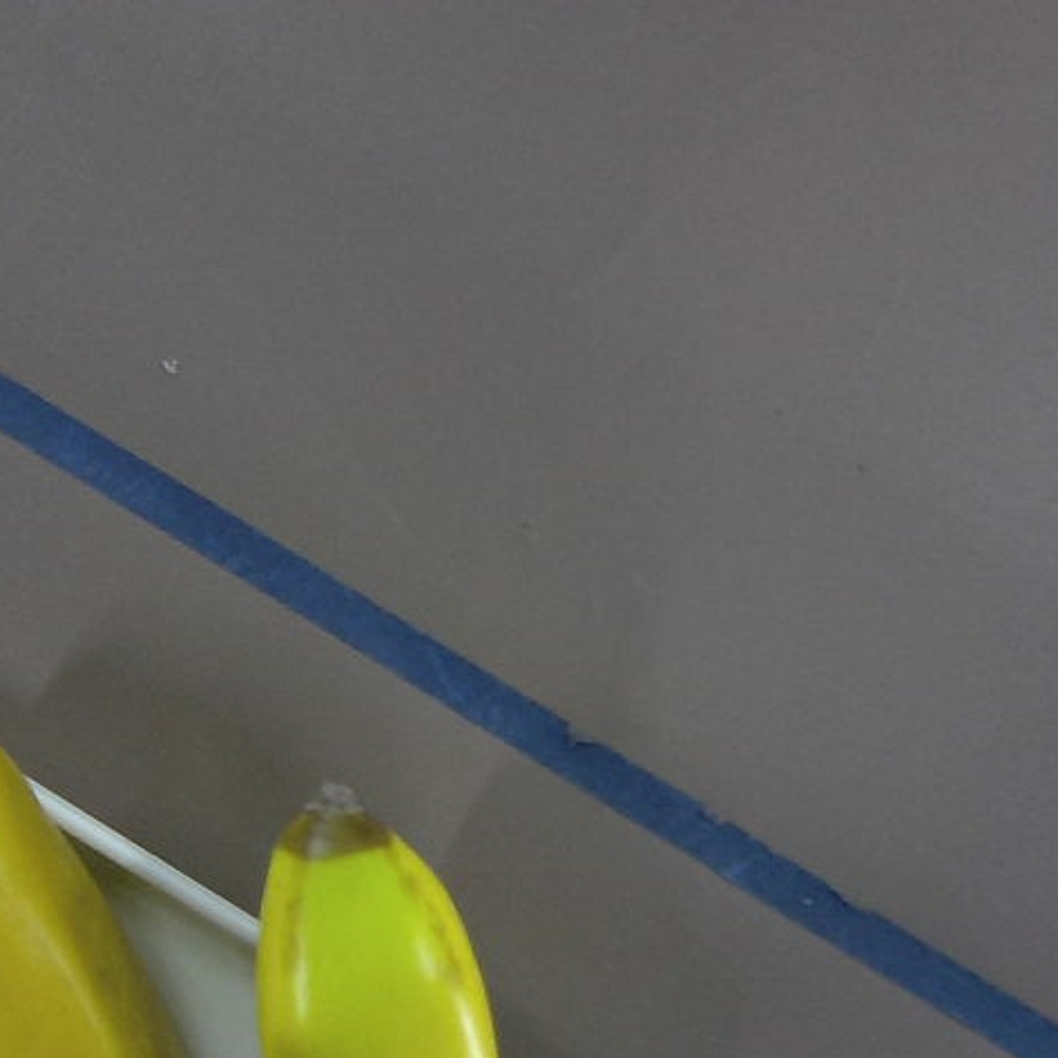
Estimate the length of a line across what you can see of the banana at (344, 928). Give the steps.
Actual size ~ 3.0 cm
Edges: (262, 928), (463, 928)
Size in the image = 463 - 262 = 201 px
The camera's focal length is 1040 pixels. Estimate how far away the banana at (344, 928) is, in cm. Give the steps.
Depth = focal length * actual size / size in the image = 1040 * 3.0 / 201 = 15.5 cm
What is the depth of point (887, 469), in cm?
21.7
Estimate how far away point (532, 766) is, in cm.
20.5
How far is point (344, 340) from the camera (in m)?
0.213
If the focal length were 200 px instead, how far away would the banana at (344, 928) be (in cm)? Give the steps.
Depth = focal length * actual size / size in the image = 200 * 3.0 / 201 = 3.0 cm
